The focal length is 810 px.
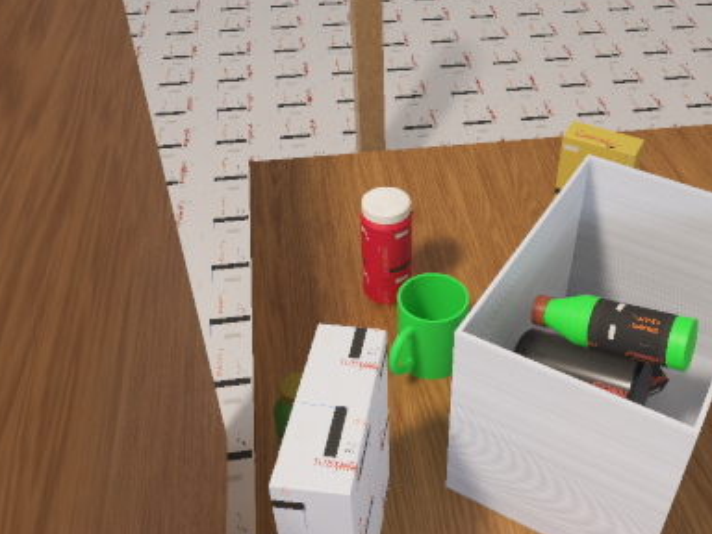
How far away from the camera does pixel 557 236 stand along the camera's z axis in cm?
81.8

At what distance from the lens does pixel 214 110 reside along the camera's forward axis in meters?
2.636

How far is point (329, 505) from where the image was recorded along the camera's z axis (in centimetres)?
56.3

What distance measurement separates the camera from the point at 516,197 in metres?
1.139

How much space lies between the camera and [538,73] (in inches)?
108.93

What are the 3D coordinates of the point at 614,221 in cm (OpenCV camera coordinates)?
(28.2, -5.0, 85.5)

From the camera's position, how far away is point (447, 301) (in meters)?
0.910

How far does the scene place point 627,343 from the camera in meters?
0.696

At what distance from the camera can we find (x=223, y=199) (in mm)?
2279

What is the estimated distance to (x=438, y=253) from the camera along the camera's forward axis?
3.464 ft

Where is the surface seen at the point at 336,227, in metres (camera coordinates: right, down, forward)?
(-0.025, -0.055, 1.105)

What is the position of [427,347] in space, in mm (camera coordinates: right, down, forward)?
(77, 86, 863)
